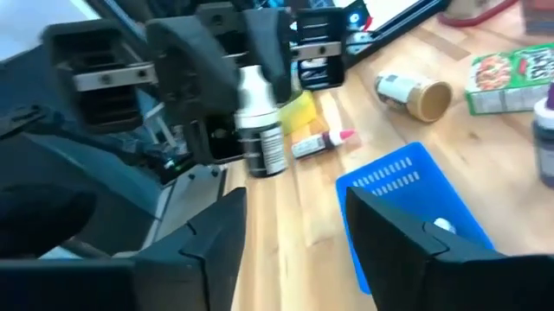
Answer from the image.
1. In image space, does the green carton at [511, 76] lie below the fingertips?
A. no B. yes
A. no
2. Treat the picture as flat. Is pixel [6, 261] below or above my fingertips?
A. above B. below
B. below
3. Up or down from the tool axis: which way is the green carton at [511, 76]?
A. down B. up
B. up
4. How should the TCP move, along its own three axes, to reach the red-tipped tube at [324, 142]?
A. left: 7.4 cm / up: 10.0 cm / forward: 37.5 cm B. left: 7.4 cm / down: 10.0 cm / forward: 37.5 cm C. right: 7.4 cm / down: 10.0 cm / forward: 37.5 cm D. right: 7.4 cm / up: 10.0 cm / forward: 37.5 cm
C. right: 7.4 cm / down: 10.0 cm / forward: 37.5 cm
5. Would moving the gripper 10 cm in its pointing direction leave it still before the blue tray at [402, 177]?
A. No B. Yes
B. Yes
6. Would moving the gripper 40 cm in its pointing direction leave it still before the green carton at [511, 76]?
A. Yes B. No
B. No
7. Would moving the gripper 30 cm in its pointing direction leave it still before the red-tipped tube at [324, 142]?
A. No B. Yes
B. Yes
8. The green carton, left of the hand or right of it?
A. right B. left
A. right
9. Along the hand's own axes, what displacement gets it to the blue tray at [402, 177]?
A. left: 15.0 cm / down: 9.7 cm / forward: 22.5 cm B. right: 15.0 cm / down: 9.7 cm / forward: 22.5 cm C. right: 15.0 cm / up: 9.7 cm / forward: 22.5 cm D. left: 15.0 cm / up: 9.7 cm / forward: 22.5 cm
B. right: 15.0 cm / down: 9.7 cm / forward: 22.5 cm
